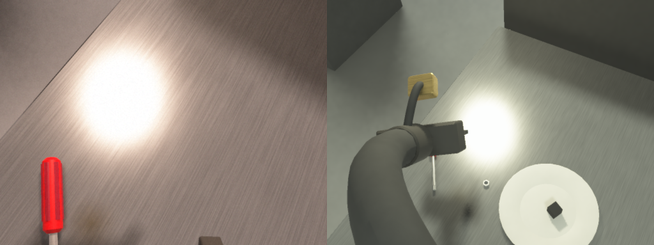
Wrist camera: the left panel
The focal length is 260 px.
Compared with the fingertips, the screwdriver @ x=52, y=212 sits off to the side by 49 millimetres to the left.
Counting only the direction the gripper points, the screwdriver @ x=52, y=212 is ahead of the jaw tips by 72 millimetres.
